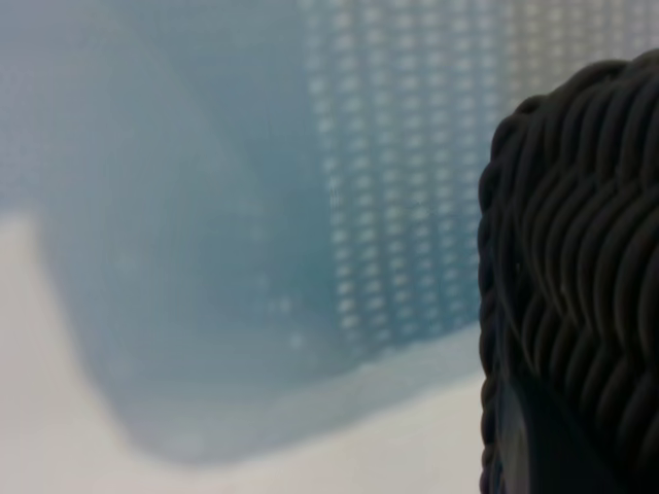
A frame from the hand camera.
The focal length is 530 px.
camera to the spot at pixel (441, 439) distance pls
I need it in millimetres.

258

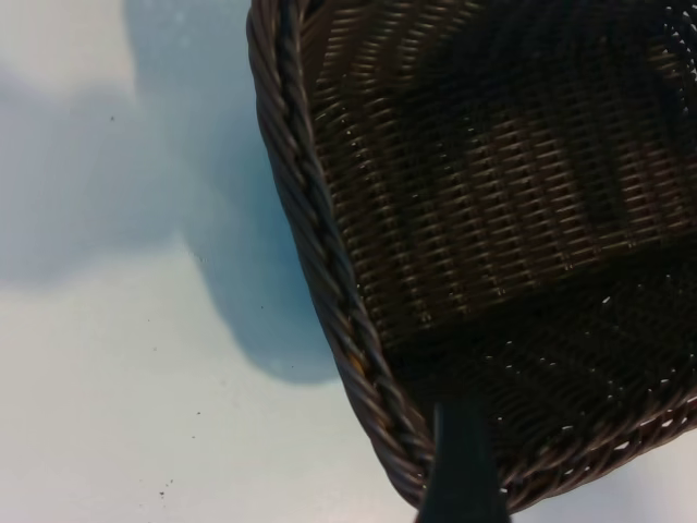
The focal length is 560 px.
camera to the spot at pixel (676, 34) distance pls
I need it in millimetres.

359

